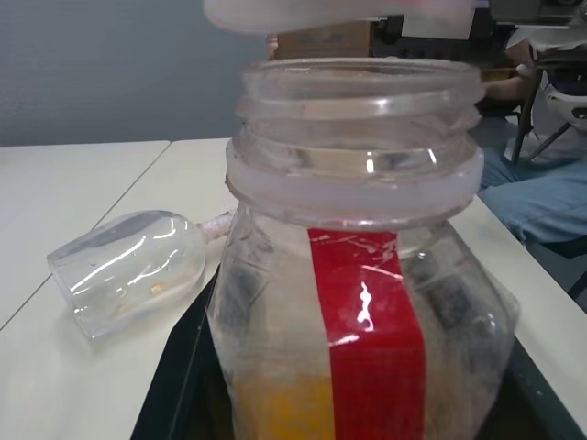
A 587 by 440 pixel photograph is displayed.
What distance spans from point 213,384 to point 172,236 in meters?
0.202

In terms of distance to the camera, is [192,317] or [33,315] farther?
[33,315]

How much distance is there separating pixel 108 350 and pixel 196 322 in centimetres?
19.9

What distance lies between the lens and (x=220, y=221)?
0.289 meters

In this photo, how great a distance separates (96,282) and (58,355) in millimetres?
56

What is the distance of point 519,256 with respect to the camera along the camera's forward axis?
0.295 meters

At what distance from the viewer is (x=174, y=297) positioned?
26.0cm

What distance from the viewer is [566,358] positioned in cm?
20.9

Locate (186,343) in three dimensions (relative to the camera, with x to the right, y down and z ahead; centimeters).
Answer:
(-1.9, 2.2, 6.4)

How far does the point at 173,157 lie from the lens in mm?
536

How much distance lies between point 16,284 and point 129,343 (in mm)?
135

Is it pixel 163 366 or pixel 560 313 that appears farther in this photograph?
pixel 560 313

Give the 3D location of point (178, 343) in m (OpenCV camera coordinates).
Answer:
(-0.021, 0.022, 0.065)

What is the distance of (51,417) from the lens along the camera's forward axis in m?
0.191

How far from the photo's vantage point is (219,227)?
0.935ft

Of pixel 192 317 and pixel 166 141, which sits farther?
pixel 166 141

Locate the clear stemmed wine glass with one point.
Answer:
[129,267]

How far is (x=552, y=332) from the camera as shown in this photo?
22.7 cm
